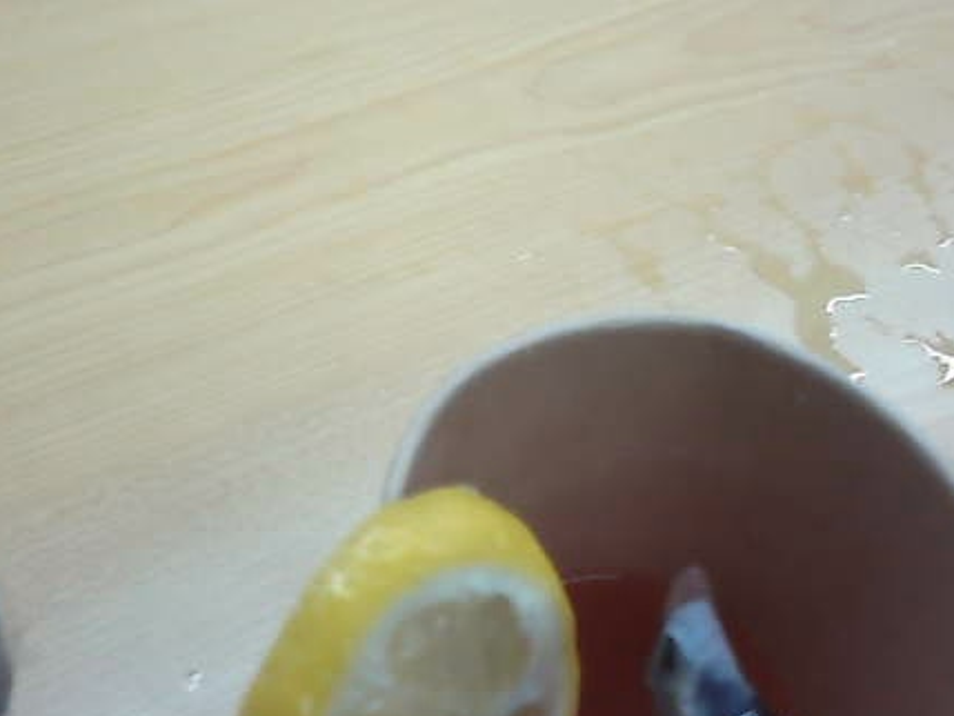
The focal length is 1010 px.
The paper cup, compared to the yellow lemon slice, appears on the right side in the image.
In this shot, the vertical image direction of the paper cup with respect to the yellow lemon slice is up.
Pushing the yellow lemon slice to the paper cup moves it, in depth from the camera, farther
